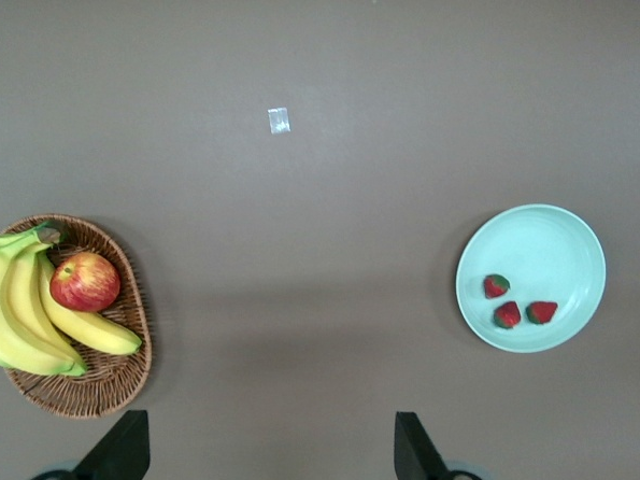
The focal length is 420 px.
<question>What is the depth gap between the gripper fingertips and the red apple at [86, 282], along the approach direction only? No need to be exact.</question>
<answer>33 cm forward.</answer>
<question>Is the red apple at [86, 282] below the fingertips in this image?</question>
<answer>No.</answer>
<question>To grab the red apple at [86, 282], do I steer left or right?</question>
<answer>Left for the red apple at [86, 282].</answer>
